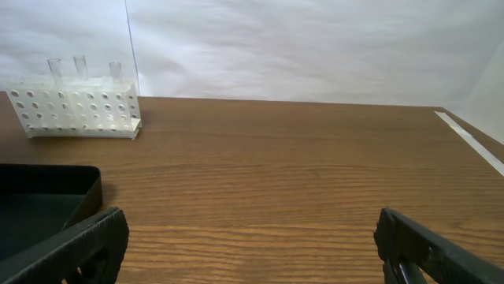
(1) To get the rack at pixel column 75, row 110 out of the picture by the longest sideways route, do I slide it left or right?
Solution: right
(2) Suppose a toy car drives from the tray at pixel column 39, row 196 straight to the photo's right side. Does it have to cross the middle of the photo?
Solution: yes
